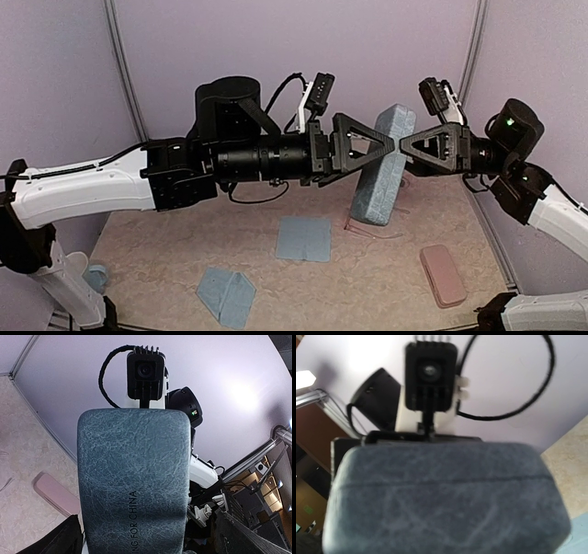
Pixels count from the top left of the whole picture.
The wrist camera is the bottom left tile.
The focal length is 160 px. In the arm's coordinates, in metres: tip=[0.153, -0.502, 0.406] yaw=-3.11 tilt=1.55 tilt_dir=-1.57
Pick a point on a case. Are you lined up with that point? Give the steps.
Case: pixel (132, 481)
Spot straight below the gripper: (148, 524)
Offset right in the picture ≈ -0.029 m
Offset up in the picture ≈ 0.006 m
Picture right, in the arm's axes = (cos(yaw), sin(yaw)) = (cos(-3.11), sin(-3.11)) = (-1.000, -0.032)
Picture up, in the arm's axes = (-sin(yaw), cos(yaw)) = (0.032, -1.000)
Move = offset right · picture right + offset up · picture up = -0.029 · (-1.000, -0.032) + 0.006 · (0.032, -1.000) = (0.029, -0.005) m
New position = tip + move = (0.153, -0.502) + (0.029, -0.005) = (0.182, -0.507) m
Length of the move = √(0.029² + (-0.005)²) = 0.029 m
Lined up (within 0.02 m)? 0.029 ≥ 0.02, so no
